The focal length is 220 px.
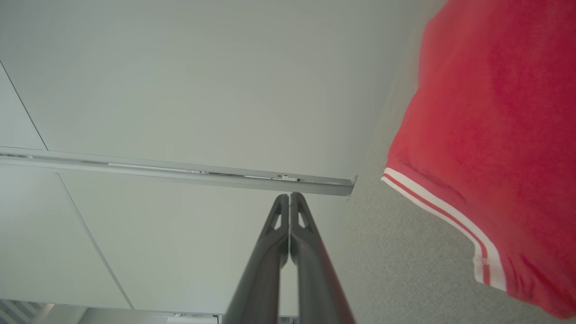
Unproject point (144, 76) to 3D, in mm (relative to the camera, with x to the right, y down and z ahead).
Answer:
(-380, -272, 582)

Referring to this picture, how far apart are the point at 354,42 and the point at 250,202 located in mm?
590

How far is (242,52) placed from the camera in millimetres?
554

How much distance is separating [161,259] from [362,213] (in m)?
0.989

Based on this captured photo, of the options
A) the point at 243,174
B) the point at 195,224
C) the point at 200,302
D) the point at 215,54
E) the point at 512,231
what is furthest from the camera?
the point at 200,302

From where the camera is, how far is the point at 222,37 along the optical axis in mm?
534

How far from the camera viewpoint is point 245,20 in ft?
1.689

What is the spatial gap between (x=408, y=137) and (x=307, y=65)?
475 mm

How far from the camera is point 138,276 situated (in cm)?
107.0

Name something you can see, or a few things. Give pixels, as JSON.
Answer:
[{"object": "garment", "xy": [490, 126]}]

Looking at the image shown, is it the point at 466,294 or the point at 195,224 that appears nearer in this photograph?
the point at 466,294

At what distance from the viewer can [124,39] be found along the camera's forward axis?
53.2 centimetres

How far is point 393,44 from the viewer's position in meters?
0.543

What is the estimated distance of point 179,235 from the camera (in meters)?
0.911

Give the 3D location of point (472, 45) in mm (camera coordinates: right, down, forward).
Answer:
(117, -84, 135)

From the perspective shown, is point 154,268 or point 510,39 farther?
point 154,268

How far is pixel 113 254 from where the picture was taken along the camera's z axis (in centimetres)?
98.0

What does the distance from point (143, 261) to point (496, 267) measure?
1222 millimetres
